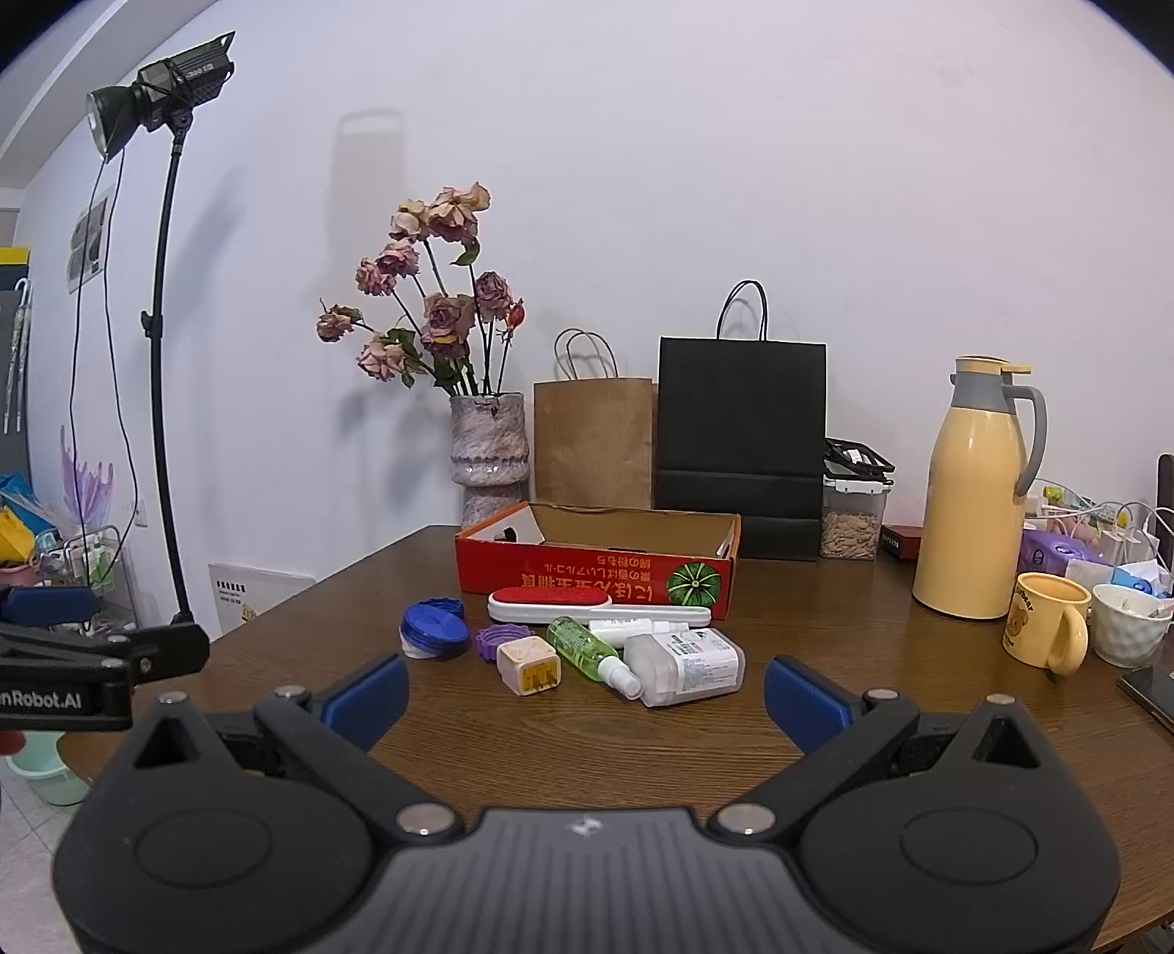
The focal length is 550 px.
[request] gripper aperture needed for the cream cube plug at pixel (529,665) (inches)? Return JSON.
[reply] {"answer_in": 2.1}
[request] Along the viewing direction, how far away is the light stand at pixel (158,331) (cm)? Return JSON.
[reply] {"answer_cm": 71.3}
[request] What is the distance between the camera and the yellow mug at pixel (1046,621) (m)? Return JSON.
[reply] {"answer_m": 0.402}
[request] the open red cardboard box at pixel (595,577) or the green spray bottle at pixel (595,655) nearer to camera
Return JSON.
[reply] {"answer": "green spray bottle"}
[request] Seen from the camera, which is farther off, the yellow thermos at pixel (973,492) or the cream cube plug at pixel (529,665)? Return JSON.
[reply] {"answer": "yellow thermos"}
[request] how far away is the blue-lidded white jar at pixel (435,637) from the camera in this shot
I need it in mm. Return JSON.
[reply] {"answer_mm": 478}
